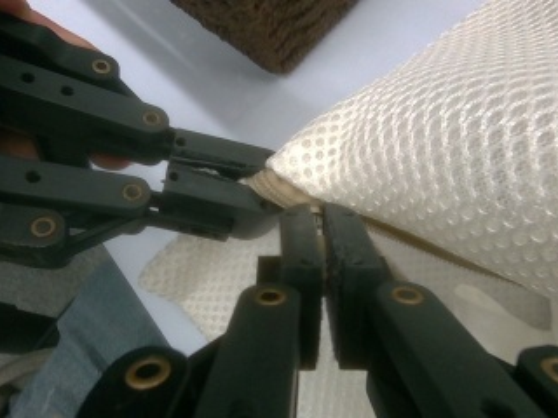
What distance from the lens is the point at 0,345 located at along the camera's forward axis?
36.6cm

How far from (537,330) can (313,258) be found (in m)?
0.127

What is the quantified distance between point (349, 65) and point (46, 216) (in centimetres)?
17.3

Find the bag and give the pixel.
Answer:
[480,148]

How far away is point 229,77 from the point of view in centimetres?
23.2

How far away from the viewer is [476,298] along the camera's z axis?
0.157 metres

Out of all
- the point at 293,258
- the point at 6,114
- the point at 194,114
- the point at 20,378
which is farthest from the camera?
the point at 20,378

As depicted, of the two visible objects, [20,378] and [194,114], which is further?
[20,378]

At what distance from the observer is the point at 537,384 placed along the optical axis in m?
0.052

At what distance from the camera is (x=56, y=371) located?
265mm

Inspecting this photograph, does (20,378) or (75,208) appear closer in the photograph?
(75,208)

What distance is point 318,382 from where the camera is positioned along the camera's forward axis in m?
0.164

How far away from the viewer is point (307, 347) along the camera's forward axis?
7.7 cm

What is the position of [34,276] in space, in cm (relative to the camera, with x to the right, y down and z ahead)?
(-66.0, 18.1, 102.1)

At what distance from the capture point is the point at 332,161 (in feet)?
0.347

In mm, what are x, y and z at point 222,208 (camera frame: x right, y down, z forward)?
(-19, 0, 128)

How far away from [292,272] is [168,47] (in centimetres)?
22.4

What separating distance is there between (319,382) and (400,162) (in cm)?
10.5
